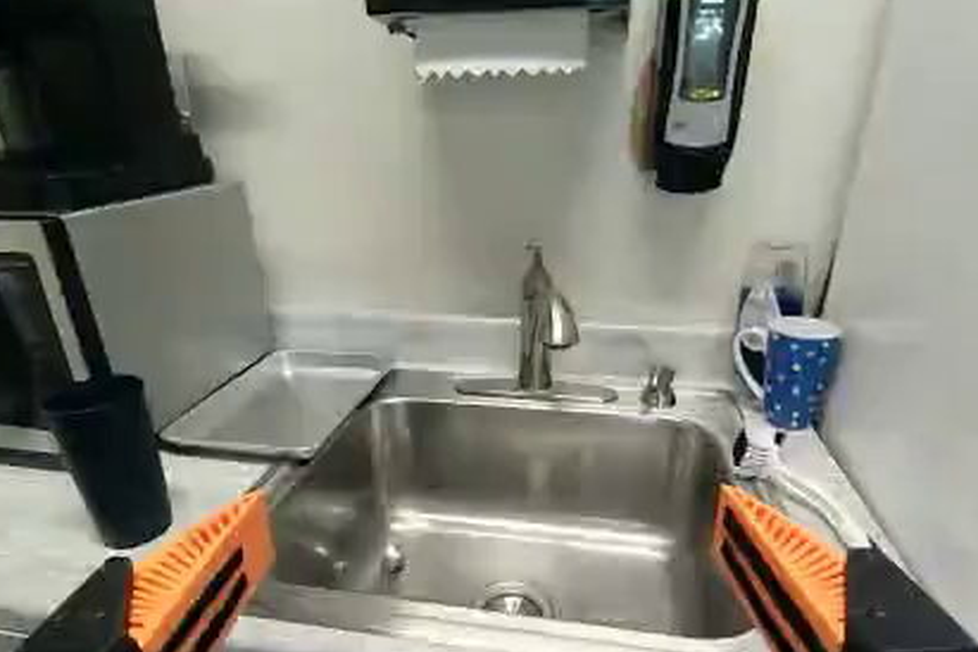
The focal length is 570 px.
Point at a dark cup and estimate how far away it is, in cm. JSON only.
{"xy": [98, 417], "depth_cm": 53.6}
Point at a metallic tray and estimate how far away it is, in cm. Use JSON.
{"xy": [284, 405], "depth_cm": 88.6}
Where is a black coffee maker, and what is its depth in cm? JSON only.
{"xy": [29, 79], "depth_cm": 67.5}
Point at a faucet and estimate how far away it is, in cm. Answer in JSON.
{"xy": [538, 341], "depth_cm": 85.5}
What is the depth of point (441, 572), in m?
0.850
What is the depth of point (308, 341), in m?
1.042
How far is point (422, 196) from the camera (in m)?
0.927
